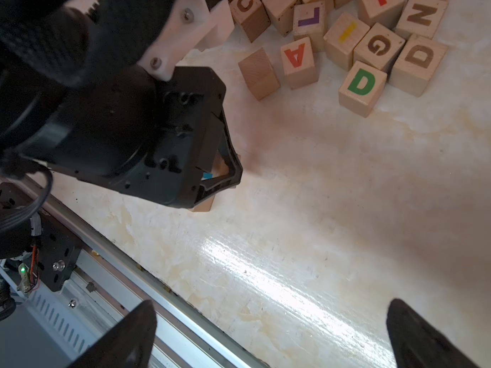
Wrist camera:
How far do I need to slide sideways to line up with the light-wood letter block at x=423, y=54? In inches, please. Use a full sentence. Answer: The TCP must translate sideways to align with the light-wood letter block at x=423, y=54, by 4.9 in to the right.
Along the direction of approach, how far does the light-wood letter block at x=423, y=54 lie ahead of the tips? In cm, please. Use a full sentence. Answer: For the fingertips to be even with the light-wood letter block at x=423, y=54, the arm must advance 15.3 cm.
